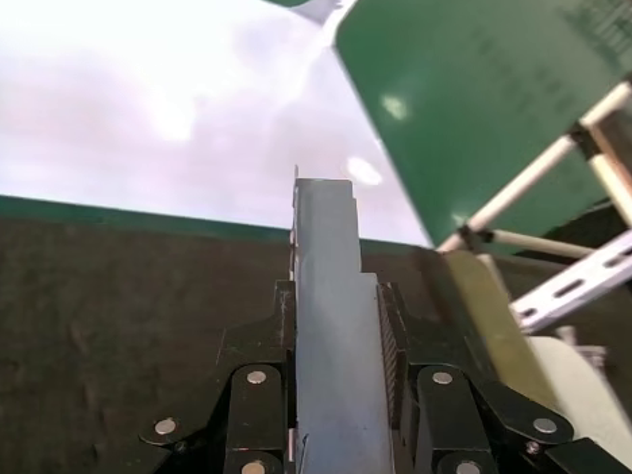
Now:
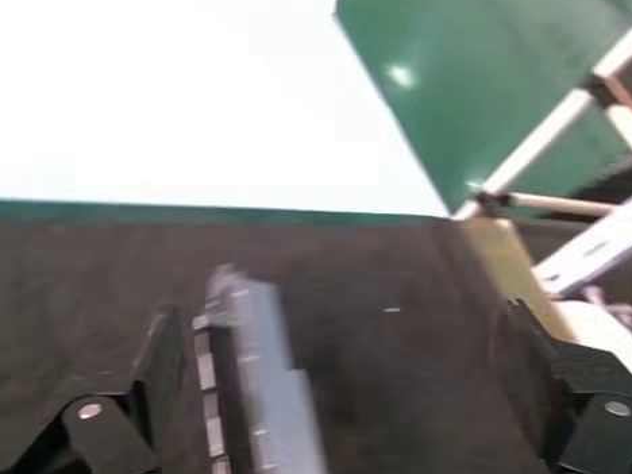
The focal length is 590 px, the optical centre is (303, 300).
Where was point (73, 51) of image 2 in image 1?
[86, 62]
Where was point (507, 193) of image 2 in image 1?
[489, 230]
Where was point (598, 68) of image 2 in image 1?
[585, 119]
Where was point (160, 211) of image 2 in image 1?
[165, 221]
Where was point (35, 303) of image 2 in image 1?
[46, 297]
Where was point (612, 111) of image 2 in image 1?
[595, 160]
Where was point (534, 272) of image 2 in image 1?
[511, 307]
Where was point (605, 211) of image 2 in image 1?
[582, 254]
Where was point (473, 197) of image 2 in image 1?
[456, 231]
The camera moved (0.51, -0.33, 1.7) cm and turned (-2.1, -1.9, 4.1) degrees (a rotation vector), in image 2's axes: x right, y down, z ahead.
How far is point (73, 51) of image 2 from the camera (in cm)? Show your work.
Match in image 1: (86, 62)
Lens distortion: small
Without the rotation = (86, 62) rotated by (2.1, 1.9, -4.1) degrees = (88, 55)
Shift in x = 88 - 73 = 15 px
Pixels from centre = 88 - 303 = -215 px
Depth = (focal length × move right - pixels from centre × move ahead) / shift = (590 × 0.51 - (-215) × 1.7) / 15 = (300.9 - (-365.5)) / 15 = 666.4 / 15 = 44.4 cm
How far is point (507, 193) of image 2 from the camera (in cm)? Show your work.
Match in image 1: (489, 230)
Lens distortion: small
Without the rotation = (489, 230) rotated by (2.1, 1.9, -4.1) degrees = (505, 193)
Shift in x = 505 - 507 = -2 px, too small to triangulate
Depth by eye ≈ 113.4 cm
